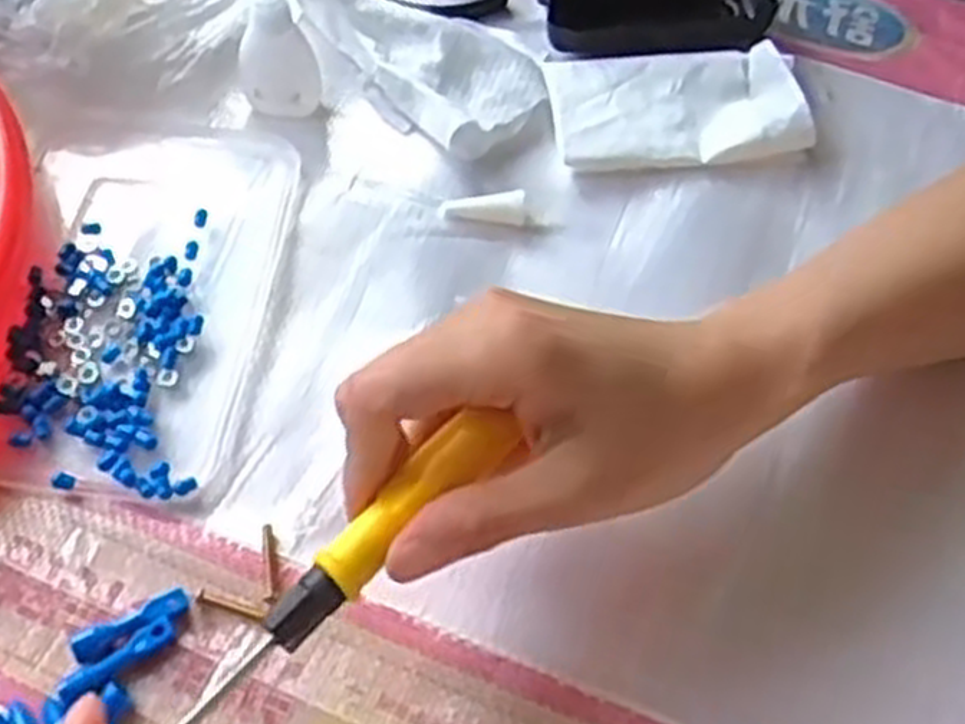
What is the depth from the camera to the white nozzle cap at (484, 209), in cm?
46.8
